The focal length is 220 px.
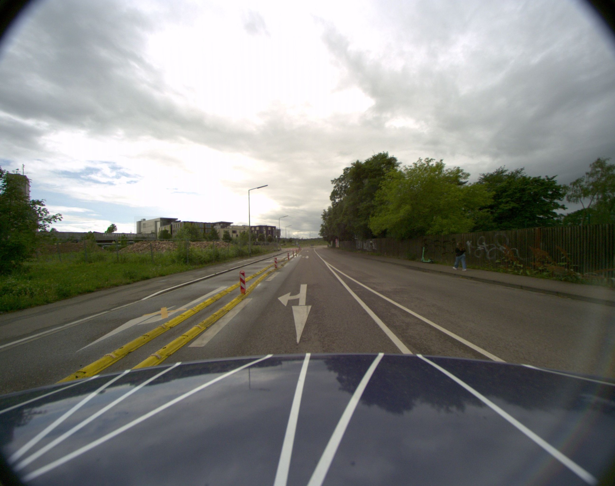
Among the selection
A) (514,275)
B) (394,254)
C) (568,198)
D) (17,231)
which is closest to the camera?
(514,275)

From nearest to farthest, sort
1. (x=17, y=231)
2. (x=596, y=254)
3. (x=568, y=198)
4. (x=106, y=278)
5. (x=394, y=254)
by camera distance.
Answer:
(x=596, y=254)
(x=106, y=278)
(x=17, y=231)
(x=394, y=254)
(x=568, y=198)

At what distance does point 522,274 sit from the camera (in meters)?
9.69

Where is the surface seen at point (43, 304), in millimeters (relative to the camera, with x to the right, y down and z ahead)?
(-7308, 1624, 5939)

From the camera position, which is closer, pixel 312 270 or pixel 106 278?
pixel 106 278

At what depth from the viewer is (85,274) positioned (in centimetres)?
1155

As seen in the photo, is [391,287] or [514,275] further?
[514,275]

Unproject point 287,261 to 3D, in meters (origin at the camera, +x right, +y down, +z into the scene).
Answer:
(-1.94, 1.54, 20.15)

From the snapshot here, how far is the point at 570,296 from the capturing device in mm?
6339

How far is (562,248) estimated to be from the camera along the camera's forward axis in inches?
326

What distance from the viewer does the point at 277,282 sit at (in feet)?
31.0

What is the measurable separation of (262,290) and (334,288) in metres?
2.68

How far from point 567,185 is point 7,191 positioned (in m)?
88.0

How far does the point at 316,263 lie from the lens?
18.0m

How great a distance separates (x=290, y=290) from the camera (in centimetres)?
782

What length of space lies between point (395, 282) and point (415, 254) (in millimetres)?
9969

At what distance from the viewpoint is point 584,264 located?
302 inches

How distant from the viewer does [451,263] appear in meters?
14.1

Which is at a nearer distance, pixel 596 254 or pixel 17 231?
pixel 596 254

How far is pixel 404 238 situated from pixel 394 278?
10708 mm

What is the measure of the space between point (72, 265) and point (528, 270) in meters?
28.1

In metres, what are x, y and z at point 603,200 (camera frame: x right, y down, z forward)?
(64.39, -9.82, 47.16)

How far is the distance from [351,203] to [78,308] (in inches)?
941
